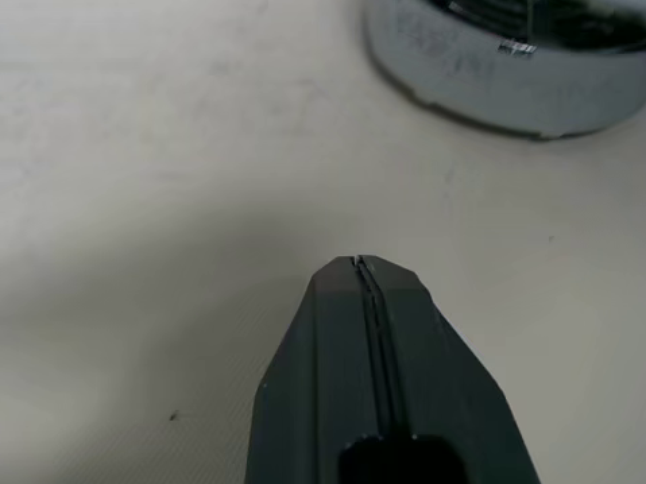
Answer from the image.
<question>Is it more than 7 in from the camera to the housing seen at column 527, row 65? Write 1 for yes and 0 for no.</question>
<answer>0</answer>
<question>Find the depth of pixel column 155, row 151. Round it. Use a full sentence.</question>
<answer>Pixel column 155, row 151 has a depth from the camera of 5 in.</answer>
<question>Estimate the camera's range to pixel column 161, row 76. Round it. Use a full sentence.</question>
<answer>The range from the camera to pixel column 161, row 76 is 6 in.</answer>
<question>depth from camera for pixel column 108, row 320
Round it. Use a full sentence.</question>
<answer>From the look of it, pixel column 108, row 320 is 4 in from the camera.</answer>
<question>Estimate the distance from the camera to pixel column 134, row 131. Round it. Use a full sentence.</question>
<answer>Pixel column 134, row 131 is at a depth of 5 in.</answer>
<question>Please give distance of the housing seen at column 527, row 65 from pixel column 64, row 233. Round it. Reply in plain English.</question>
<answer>Straight-line distance, the housing seen at column 527, row 65 to pixel column 64, row 233: 4 in.</answer>
